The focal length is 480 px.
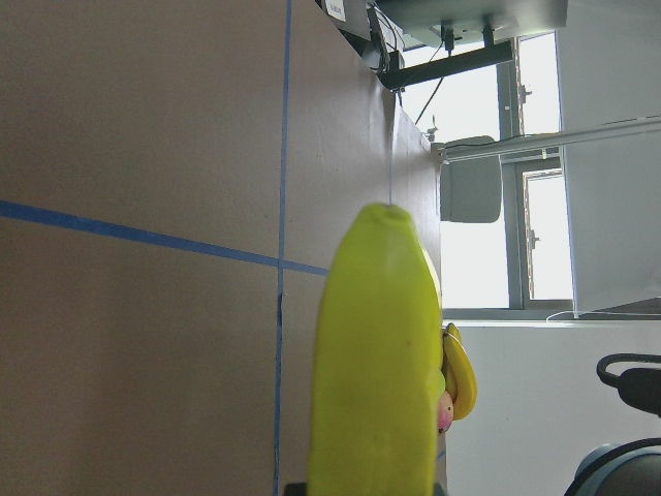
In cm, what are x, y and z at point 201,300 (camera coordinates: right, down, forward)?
(-12.4, 4.8, 46.2)

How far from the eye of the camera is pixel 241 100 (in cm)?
53.3

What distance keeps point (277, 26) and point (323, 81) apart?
13.0 cm

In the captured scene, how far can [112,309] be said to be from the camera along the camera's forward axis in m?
0.371

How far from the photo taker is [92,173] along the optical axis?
36.2 cm

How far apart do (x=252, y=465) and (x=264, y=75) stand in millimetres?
447

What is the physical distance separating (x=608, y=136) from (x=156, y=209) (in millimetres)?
1146

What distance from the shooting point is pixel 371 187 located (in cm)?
87.1

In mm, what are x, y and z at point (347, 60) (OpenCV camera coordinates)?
(28, -318, 804)

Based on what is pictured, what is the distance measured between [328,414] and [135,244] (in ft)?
1.037

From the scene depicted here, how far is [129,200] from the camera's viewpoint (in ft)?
1.284

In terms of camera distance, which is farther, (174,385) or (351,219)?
(351,219)

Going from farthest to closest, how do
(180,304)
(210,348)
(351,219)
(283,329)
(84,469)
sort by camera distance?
(351,219) > (283,329) > (210,348) > (180,304) > (84,469)

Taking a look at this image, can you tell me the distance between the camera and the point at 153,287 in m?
0.409

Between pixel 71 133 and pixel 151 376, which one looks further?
pixel 151 376

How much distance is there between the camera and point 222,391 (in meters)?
0.481

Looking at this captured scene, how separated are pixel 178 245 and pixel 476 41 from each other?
37.87 inches

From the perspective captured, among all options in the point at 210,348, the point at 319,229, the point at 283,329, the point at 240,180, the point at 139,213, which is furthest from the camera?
the point at 319,229

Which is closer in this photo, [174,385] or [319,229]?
[174,385]

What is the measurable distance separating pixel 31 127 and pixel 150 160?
4.02 inches

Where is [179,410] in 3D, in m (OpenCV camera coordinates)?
(-0.135, 0.144, 0.428)

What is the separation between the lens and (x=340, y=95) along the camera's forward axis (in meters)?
0.771

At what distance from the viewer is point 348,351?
125 millimetres
